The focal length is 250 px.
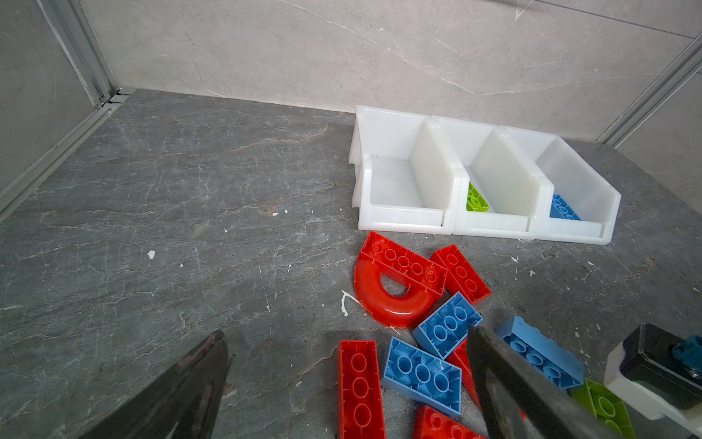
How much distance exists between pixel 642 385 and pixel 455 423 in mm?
121

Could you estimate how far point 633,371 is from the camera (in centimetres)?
15.8

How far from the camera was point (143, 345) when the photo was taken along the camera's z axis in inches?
8.06

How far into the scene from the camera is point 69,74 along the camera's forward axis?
0.408 metres

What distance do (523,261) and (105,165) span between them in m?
0.565

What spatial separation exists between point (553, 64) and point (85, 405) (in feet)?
2.753

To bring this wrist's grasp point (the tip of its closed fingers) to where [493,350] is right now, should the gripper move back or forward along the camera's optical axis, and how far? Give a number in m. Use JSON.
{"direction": "back", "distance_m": 0.020}

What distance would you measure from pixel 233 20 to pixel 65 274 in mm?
411

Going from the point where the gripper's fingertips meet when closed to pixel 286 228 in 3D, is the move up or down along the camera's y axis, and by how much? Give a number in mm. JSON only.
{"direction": "up", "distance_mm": 27}

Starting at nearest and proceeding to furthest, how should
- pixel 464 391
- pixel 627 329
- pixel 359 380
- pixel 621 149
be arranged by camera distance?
pixel 359 380, pixel 464 391, pixel 627 329, pixel 621 149

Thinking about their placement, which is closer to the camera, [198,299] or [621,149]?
[198,299]

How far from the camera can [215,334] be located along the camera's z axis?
9.2cm

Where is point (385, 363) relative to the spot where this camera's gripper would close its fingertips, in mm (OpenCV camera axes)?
(30, 72, 114)

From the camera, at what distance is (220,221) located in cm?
29.4

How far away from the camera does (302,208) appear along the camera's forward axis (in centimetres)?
32.8

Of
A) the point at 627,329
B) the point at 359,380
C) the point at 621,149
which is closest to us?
the point at 359,380

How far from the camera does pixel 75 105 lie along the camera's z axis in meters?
0.419

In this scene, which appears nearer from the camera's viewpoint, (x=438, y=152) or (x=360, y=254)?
(x=360, y=254)

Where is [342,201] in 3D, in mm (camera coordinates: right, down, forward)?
(-12, -9, 349)

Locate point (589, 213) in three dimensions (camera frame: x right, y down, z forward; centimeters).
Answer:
(35.5, 0.9, 36.6)

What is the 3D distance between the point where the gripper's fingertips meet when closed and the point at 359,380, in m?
0.130

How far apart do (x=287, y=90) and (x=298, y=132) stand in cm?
12.8

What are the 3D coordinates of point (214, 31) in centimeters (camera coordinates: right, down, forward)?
(-23.9, -28.7, 42.9)

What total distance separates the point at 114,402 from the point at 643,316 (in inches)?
21.91

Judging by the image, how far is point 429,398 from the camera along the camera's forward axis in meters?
0.193

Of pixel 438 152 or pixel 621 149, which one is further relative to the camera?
pixel 621 149

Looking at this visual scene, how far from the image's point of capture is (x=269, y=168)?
0.366 meters
